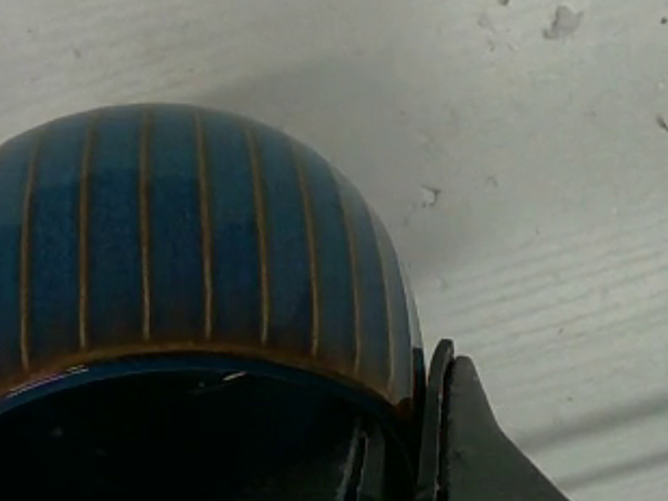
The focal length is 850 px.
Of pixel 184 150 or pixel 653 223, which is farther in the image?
pixel 653 223

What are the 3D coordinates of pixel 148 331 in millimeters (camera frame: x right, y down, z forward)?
(-22, 10, 107)

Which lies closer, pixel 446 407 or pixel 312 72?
pixel 446 407

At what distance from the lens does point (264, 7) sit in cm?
19.2

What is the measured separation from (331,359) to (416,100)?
101 mm

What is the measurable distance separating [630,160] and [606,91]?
18mm

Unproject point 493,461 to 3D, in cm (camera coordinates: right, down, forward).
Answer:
(1.8, 2.4, 9.4)

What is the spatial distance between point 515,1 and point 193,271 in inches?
4.51

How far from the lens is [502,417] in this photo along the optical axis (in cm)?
21.3

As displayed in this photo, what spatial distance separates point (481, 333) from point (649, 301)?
44mm

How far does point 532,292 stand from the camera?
20.5 centimetres

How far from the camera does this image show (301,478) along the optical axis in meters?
0.09

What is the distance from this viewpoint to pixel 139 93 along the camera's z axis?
199 mm

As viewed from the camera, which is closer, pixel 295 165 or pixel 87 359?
pixel 87 359

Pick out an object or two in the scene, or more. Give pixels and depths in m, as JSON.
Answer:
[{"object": "dark blue round cup", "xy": [141, 258], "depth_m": 0.111}]

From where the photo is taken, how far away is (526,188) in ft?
0.65

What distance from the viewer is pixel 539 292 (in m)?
0.20

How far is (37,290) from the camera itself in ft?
0.36
